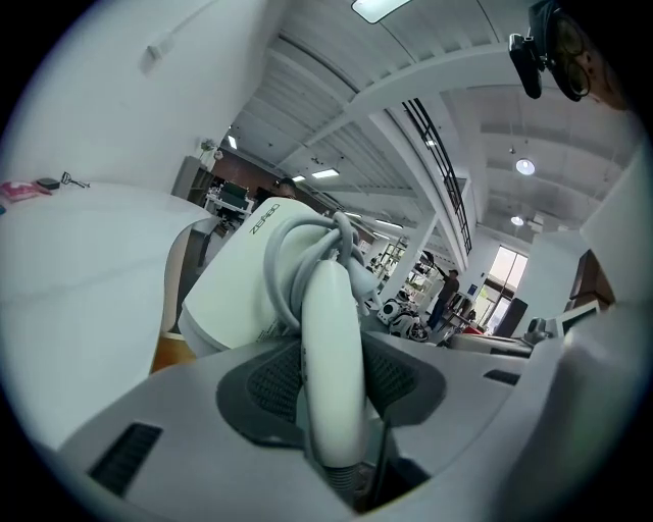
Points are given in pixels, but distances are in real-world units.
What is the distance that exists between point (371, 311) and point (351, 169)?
309.5 centimetres

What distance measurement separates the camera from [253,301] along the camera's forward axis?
86mm

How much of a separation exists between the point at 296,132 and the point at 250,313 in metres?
3.558

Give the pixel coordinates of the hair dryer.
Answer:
[271, 296]

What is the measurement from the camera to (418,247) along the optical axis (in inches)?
105.95

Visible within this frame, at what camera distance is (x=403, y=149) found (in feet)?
5.464

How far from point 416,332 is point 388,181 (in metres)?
2.987

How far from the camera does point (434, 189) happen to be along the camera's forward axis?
2250 millimetres

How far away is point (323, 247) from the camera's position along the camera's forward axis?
0.095m

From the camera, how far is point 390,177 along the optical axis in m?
2.755

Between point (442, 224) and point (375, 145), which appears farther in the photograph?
point (442, 224)

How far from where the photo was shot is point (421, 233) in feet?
8.864

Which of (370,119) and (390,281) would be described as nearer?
(370,119)

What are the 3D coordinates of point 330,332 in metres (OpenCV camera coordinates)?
(0.002, 0.036, 0.074)

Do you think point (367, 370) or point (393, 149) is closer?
point (367, 370)

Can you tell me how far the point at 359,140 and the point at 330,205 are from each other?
10.503 ft

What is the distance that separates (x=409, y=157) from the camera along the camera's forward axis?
1760 millimetres

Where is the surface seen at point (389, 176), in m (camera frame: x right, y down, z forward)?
(1.251, -1.680, 2.738)
